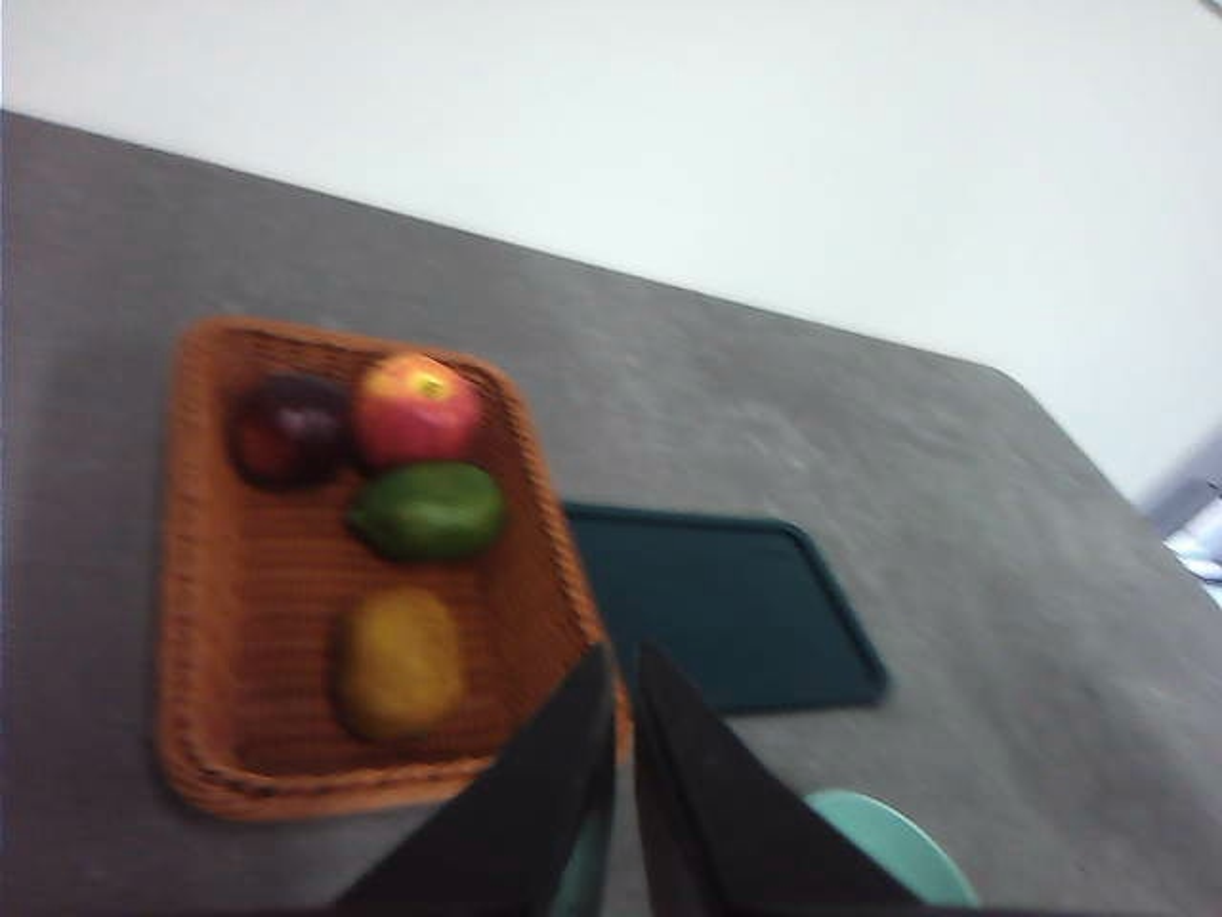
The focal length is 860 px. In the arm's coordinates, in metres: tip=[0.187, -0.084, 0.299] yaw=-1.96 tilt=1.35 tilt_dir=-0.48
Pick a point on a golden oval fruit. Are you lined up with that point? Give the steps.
Golden oval fruit: at (401, 663)
Spot straight below the gripper: below the picture
Gap right in the picture ≈ -0.015 m
Gap up in the picture ≈ 0.181 m
Picture right, in the arm's axes = (cos(yaw), sin(yaw)) = (cos(-1.96), sin(-1.96)) = (-0.379, -0.925)
Picture up, in the arm's axes = (-sin(yaw), cos(yaw)) = (0.925, -0.379)
Move = gap right × picture right + gap up × picture up = -0.015 × (-0.379, -0.925) + 0.181 × (0.925, -0.379) = (0.173, -0.055) m
Goal = tip + move = (0.187, -0.084) + (0.173, -0.055) = (0.360, -0.139) m
Length of the move = √(0.173² + (-0.055)²) = 0.182 m
Lined up (within 0.02 m)? 0.182 ≥ 0.02, so no
